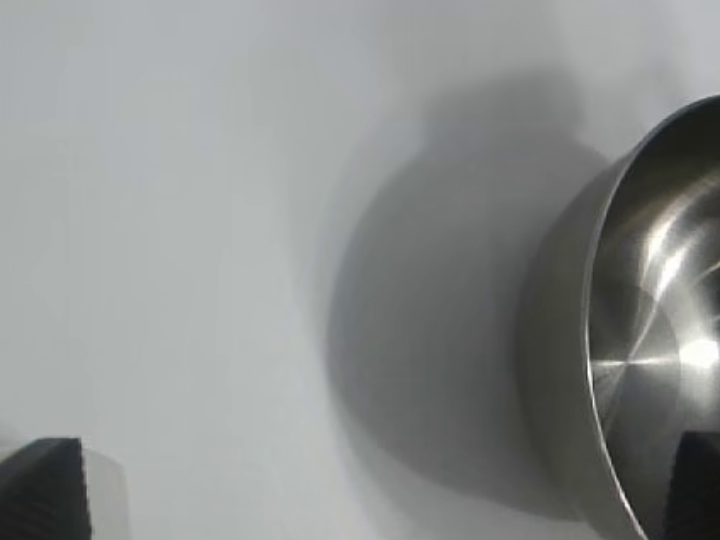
depth of the spot at pixel column 372, row 209 (centimeters) ... 39.0
depth of the spot at pixel column 474, row 345 (centimeters) ... 40.4
depth of the spot at pixel column 432, row 291 (centimeters) ... 39.8
